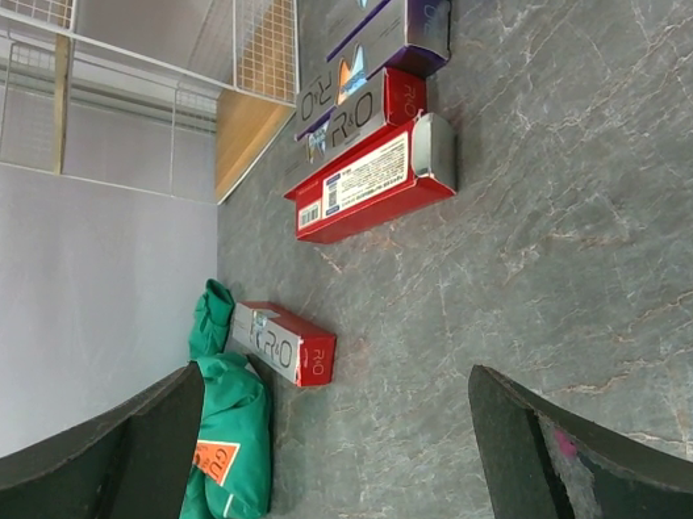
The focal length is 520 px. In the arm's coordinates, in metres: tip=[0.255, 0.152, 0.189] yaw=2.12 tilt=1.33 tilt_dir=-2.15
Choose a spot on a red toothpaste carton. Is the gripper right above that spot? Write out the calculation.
Red toothpaste carton: pixel (401, 172)
Where the gripper would land: (666, 387)
Error right in the image ≈ -0.136 m
Error up in the image ≈ 0.155 m
Image right, in the arm's axes = (cos(yaw), sin(yaw)) = (cos(2.12), sin(2.12)) = (-0.522, 0.853)
Image up, in the arm's axes = (-sin(yaw), cos(yaw)) = (-0.853, -0.522)
Move = error right × image right + error up × image up = -0.136 × (-0.522, 0.853) + 0.155 × (-0.853, -0.522) = (-0.061, -0.197) m
New position = tip + move = (0.255, 0.152) + (-0.061, -0.197) = (0.194, -0.045) m
Distance to move = √((-0.061)² + (-0.197)²) = 0.206 m
Lined up (within 0.02 m)? 0.206 ≥ 0.02, so no
